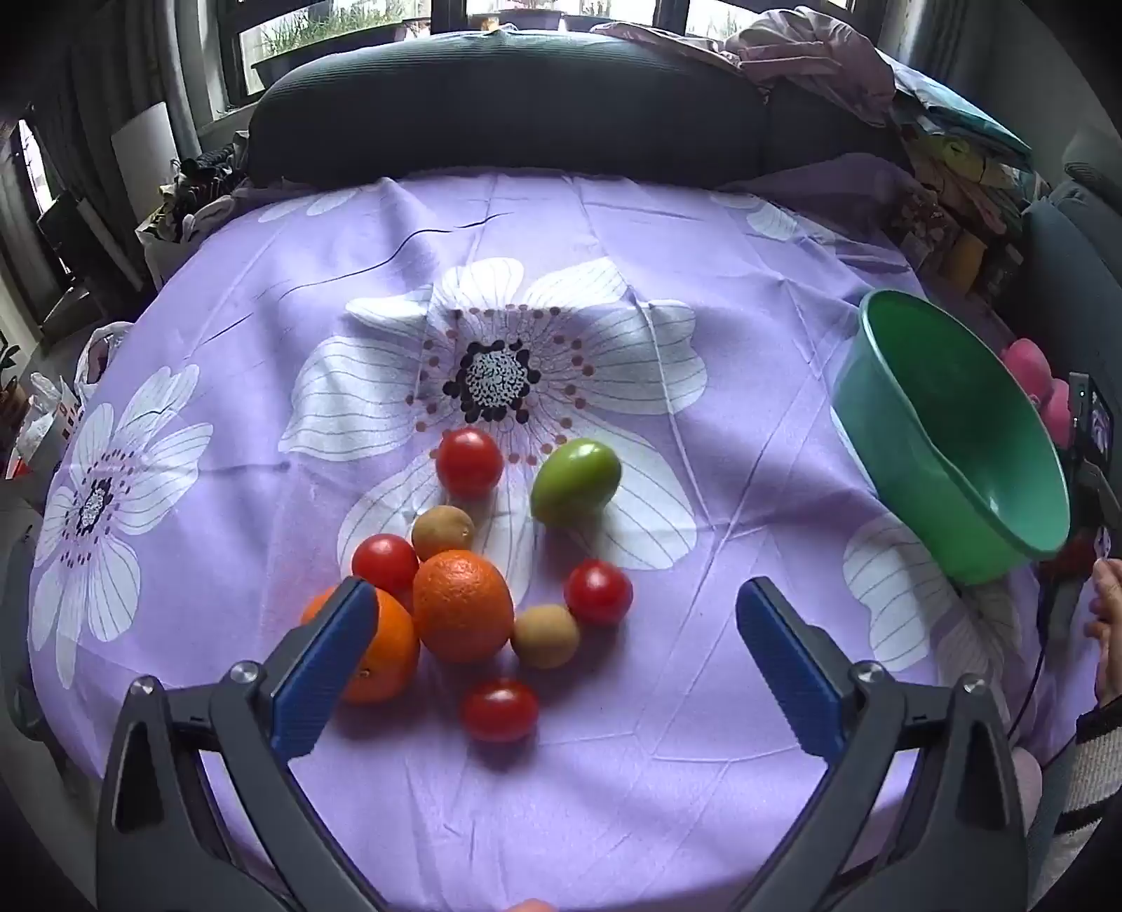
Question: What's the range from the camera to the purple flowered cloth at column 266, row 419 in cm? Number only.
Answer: 19.4

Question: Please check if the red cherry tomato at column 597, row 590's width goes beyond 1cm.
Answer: yes

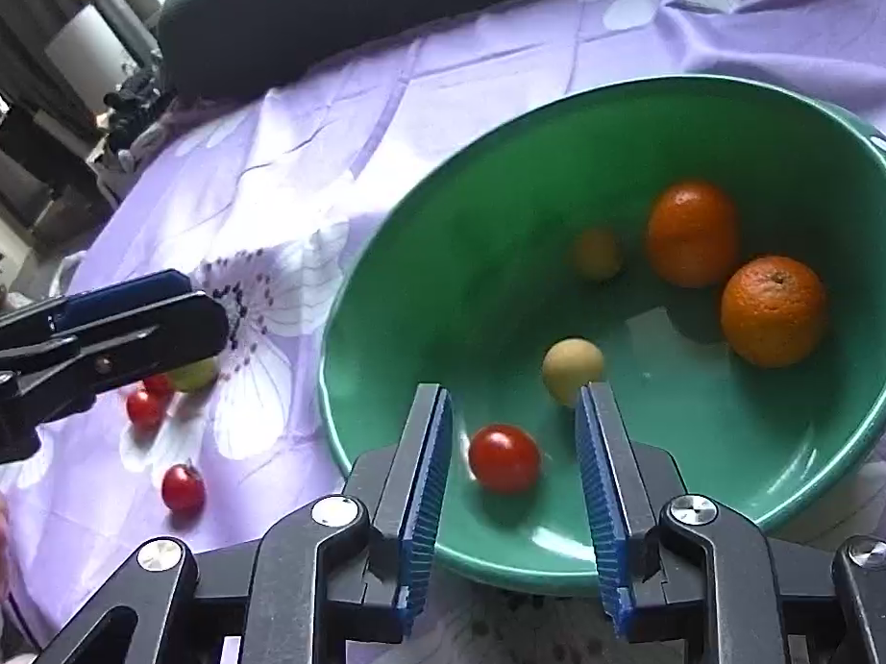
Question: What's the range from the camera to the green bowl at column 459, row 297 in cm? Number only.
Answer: 27.2

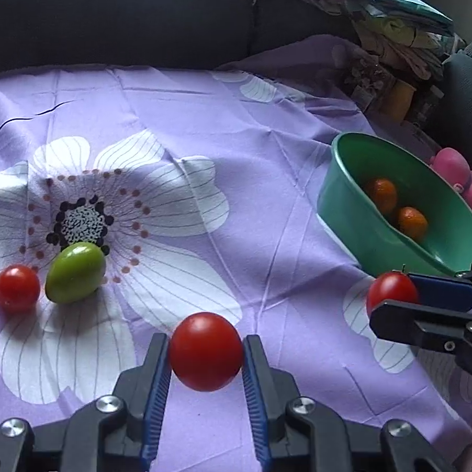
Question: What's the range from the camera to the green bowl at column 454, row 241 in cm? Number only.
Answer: 29.2

